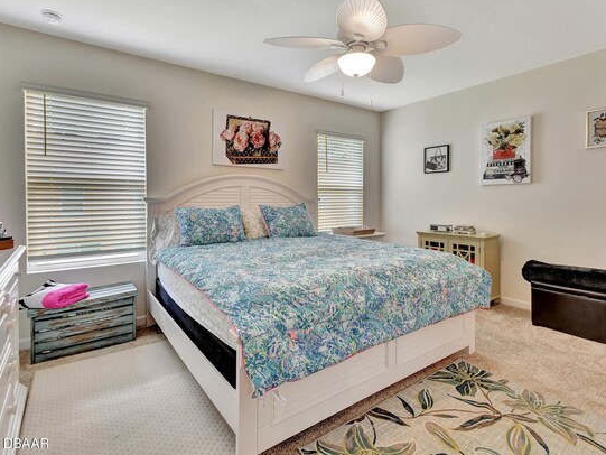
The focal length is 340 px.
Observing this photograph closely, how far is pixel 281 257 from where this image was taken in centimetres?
237

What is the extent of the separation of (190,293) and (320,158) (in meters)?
2.94

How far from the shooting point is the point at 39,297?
2.46 m

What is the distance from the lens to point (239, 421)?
143cm

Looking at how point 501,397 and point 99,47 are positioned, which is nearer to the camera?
point 501,397

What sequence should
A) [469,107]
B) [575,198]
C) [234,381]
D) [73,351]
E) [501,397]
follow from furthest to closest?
1. [469,107]
2. [575,198]
3. [73,351]
4. [501,397]
5. [234,381]

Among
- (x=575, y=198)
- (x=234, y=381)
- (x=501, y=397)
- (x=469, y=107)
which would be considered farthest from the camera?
(x=469, y=107)

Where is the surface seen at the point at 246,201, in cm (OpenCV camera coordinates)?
(-62, -30, 380)

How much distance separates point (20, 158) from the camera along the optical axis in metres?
2.74

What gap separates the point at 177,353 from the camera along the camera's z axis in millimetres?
2489

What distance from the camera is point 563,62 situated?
3120 mm

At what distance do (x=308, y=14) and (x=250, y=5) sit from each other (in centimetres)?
41

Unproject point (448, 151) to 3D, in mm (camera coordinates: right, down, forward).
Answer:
(1845, -955, 4155)

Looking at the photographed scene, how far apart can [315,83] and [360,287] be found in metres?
2.85

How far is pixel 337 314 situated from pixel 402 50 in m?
1.75

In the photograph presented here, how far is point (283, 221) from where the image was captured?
3533mm

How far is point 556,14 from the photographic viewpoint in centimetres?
234

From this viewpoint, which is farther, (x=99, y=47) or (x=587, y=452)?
(x=99, y=47)

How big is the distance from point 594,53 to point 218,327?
12.8 ft

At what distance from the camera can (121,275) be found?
3145 mm

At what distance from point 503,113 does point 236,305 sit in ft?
12.0

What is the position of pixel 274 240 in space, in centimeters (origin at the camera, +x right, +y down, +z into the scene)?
(-27, 13, 328)

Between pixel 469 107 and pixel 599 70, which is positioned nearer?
pixel 599 70
